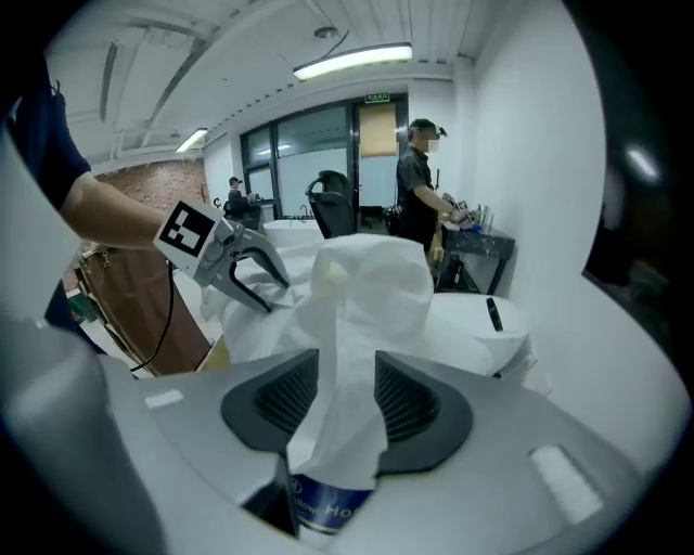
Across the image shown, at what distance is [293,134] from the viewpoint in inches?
97.05

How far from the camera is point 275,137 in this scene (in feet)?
8.39

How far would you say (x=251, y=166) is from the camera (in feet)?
9.67

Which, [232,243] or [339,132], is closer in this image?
[232,243]

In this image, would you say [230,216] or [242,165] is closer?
[230,216]

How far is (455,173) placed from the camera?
1587 mm

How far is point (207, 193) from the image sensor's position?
3.20 meters

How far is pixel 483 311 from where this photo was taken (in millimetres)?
754

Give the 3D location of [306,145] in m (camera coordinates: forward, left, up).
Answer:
(2.498, 0.768, 2.301)

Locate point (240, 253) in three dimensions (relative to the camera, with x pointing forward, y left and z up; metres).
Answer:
(0.209, 0.156, 0.026)

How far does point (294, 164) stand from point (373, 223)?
6.301 feet

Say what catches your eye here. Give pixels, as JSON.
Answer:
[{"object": "blue label", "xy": [326, 508]}]

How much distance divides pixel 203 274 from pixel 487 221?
1846 mm

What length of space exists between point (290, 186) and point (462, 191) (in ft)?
9.73

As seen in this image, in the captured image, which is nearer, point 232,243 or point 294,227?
point 232,243

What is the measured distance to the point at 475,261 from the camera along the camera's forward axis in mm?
1360

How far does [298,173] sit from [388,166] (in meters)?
1.68

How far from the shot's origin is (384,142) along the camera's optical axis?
6.967ft
